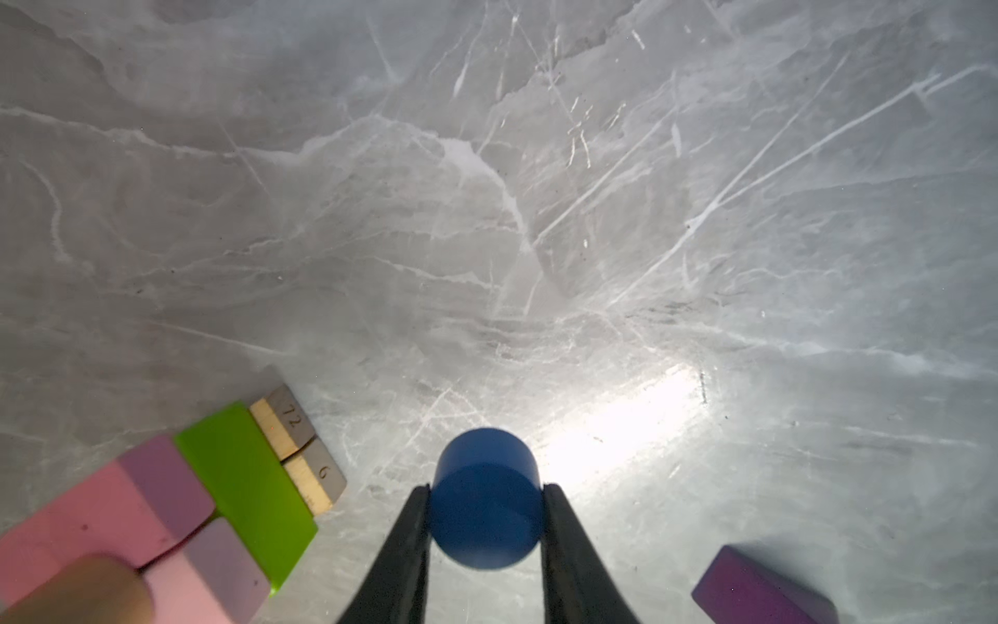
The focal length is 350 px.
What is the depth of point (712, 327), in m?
0.14
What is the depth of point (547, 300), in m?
0.14
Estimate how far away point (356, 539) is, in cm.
16.4
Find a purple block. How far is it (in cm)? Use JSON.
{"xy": [739, 594], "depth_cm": 14.9}
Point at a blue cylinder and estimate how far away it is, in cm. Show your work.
Pixel: (486, 510)
Opposite edges: (430, 498), (541, 498)
Size in pixels = 541 - 430 = 111 px
Physical size ≈ 2.8 cm
Depth = focal length × physical size / size in pixels = 350 × 2.8 / 111 = 8.8 cm
